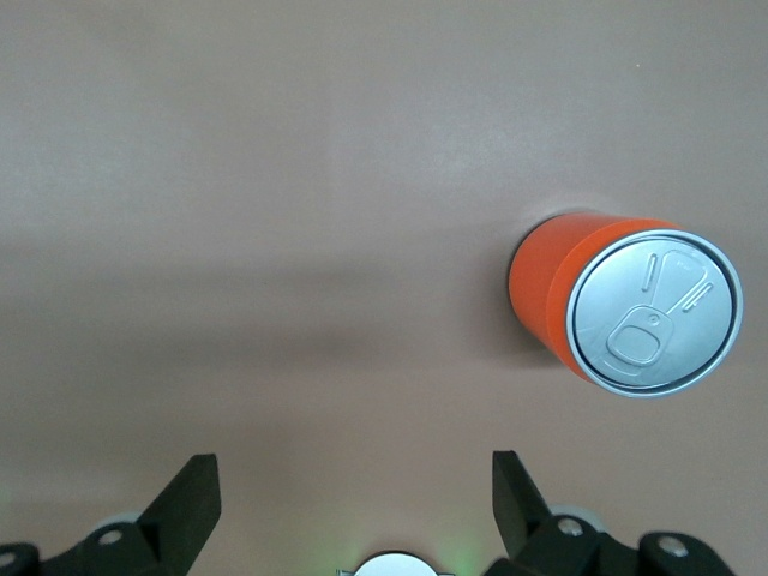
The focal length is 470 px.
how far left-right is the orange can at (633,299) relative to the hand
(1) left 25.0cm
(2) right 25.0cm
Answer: 2
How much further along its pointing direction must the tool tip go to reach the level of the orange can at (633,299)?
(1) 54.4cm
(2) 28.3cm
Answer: 2
